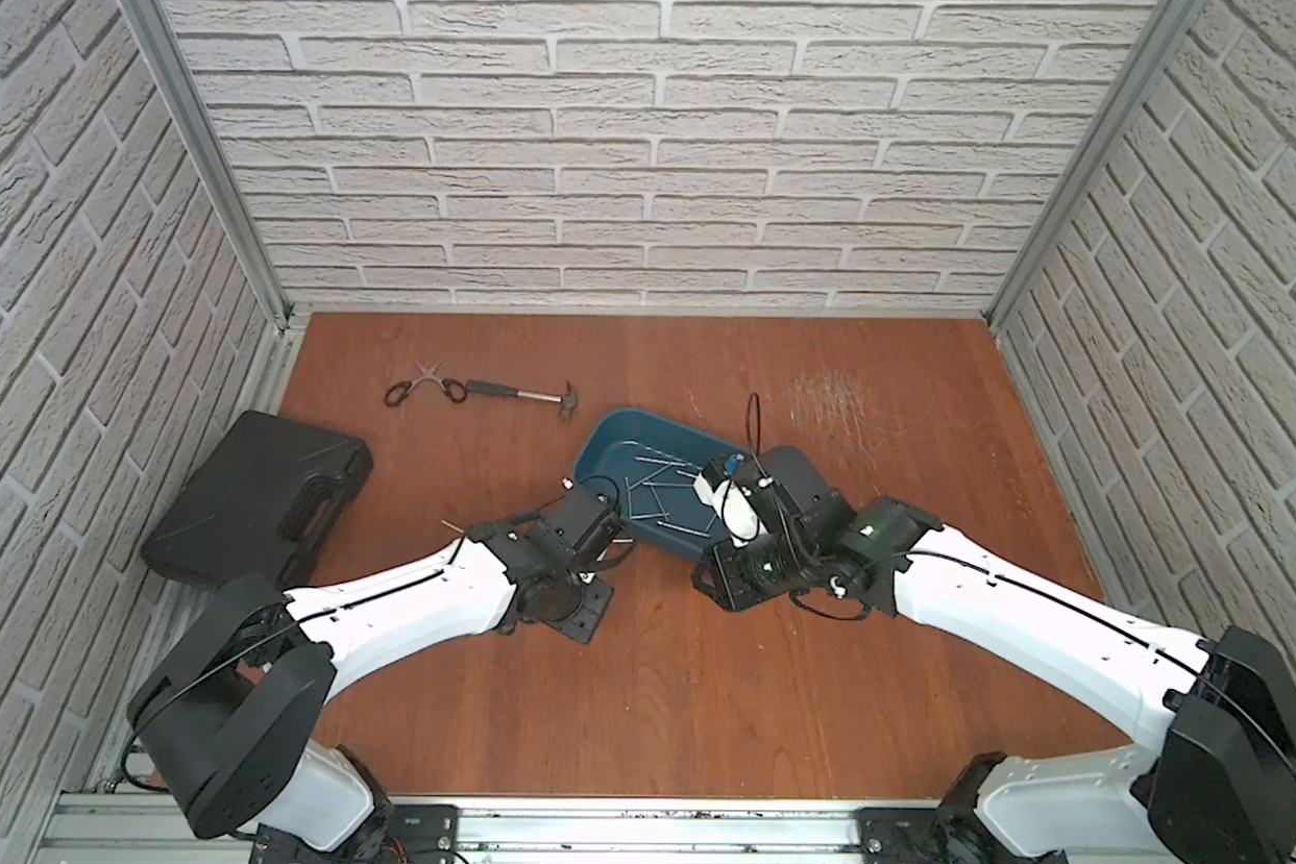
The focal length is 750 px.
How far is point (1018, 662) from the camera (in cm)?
51.4
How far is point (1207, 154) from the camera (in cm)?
84.3
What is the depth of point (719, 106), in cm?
99.6
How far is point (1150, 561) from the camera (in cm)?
92.7
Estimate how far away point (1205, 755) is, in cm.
40.2
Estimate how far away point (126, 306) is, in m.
0.873
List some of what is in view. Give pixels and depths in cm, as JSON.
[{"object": "small black-handled hammer", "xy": [567, 401], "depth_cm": 110.3}, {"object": "black-handled scissors", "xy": [397, 394], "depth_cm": 112.0}, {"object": "black plastic tool case", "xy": [267, 476], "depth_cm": 96.5}]
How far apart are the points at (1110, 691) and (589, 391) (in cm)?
76.9
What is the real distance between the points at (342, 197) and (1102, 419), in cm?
111.1
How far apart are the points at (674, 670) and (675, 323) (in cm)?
55.6
